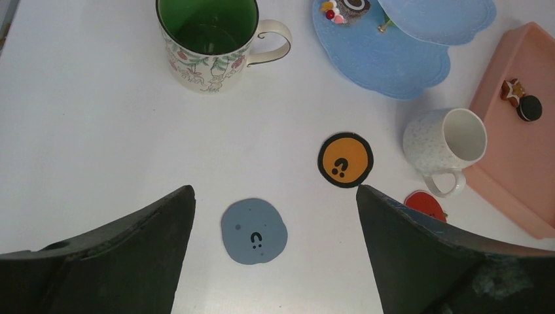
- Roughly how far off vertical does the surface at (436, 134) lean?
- Roughly 9°
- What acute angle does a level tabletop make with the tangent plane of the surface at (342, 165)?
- Roughly 0°
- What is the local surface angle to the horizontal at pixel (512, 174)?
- Roughly 0°
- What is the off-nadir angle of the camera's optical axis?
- Roughly 17°
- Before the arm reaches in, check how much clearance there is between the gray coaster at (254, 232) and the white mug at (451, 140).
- Roughly 0.205 m
